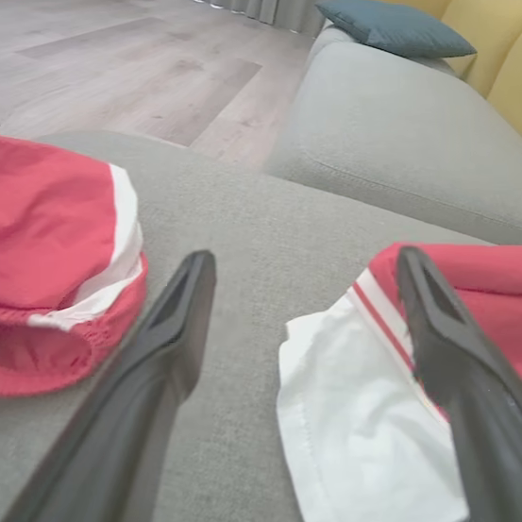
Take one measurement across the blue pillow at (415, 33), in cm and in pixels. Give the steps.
Physical size ≈ 65.7 cm
Opposite edges: (317, 2), (475, 53)
Size in pixels = √((475 - 317)² + (53 - 2)²) = 166 px
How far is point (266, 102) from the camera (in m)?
1.894
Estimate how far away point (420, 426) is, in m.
0.247
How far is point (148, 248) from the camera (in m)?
0.315
